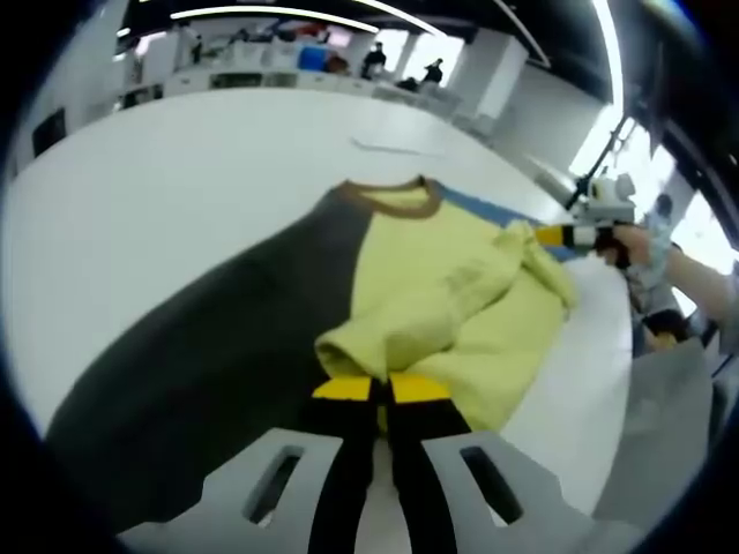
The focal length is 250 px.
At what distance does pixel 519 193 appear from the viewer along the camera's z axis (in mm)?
531

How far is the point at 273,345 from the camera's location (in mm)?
121

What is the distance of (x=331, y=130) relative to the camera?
39.4 cm

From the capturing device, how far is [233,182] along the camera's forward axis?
0.684 feet

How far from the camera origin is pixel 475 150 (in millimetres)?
703

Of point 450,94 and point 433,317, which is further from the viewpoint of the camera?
point 450,94

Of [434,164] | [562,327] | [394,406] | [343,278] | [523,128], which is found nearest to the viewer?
[394,406]

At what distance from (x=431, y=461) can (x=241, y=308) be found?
0.413 feet

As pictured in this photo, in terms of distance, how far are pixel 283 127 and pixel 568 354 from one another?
0.524m

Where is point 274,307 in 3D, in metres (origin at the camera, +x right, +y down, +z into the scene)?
(-0.062, 0.022, 0.136)

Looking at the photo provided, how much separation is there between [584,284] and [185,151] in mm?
670

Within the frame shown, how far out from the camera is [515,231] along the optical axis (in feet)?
0.884

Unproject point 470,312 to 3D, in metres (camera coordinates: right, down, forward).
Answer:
(0.072, 0.033, 0.182)

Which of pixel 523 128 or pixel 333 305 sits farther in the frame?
pixel 523 128

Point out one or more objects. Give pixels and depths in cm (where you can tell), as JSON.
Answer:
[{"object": "yellow garment", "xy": [462, 294], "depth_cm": 18.4}, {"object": "brown collar", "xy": [393, 199], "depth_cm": 26.8}, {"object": "white table", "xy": [173, 173]}]

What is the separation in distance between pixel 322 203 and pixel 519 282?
0.707ft

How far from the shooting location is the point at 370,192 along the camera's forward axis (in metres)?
0.262

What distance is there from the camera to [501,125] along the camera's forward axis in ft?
12.673
